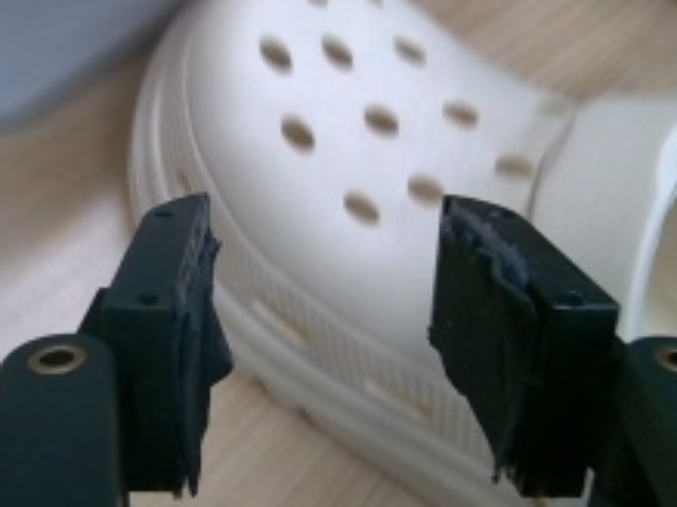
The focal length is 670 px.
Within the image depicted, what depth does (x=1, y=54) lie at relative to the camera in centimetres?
19.9

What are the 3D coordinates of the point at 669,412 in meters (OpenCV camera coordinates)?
(0.031, 0.015, 0.068)

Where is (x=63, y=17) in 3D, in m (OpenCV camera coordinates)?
(-0.092, -0.079, 0.213)

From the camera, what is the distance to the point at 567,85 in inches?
11.75

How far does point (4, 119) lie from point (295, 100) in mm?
95

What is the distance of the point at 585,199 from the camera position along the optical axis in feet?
0.488

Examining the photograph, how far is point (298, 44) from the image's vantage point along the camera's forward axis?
0.172m

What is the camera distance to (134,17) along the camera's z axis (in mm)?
223

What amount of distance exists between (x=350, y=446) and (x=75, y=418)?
6.00 inches

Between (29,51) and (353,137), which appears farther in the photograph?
(29,51)

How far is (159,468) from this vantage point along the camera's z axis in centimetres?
7.7

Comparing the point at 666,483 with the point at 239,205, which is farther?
the point at 239,205

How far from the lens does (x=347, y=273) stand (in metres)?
0.163

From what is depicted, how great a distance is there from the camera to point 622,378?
0.249 ft

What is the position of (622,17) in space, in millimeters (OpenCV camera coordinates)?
(132, -111, 328)

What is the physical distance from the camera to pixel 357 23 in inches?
7.13

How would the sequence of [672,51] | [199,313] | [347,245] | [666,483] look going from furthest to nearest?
[672,51], [347,245], [199,313], [666,483]

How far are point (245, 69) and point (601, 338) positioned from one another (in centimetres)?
11.6

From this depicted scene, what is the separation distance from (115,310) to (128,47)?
17.5 centimetres

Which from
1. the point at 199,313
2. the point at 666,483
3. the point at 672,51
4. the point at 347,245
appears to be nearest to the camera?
the point at 666,483

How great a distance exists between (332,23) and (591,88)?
167mm

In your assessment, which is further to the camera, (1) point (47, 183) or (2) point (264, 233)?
(1) point (47, 183)

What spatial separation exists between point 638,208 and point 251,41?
0.317ft
